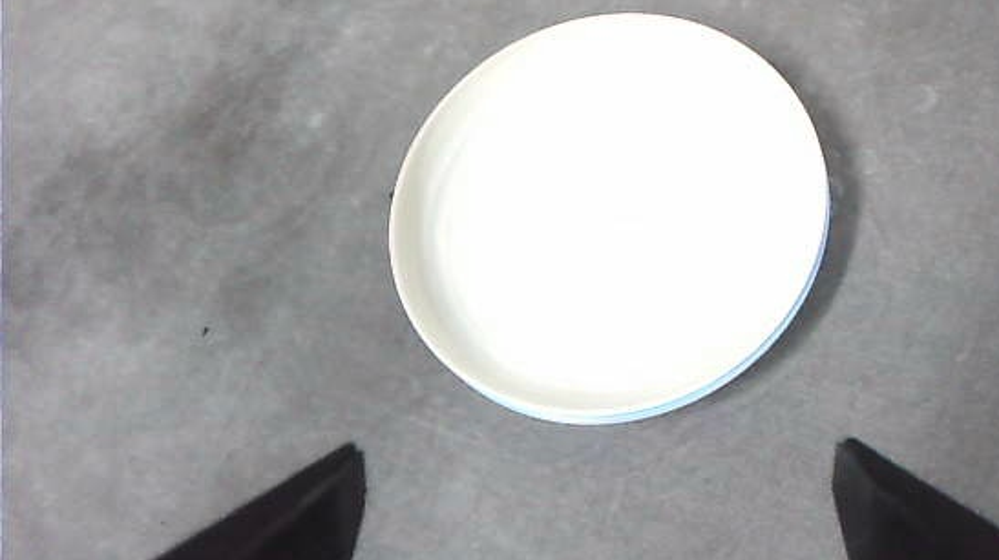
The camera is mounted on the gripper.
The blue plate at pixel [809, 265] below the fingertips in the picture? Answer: No
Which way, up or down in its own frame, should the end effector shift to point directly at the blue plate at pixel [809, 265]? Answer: Down
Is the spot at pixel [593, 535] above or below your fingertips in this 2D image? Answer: Below
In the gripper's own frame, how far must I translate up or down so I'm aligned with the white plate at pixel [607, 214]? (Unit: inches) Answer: Down 1.9in
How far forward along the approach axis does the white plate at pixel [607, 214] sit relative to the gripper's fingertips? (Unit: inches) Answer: 11.1in
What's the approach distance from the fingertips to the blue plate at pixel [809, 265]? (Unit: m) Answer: 0.221m
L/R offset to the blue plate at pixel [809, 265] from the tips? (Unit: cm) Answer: Right 8.9cm
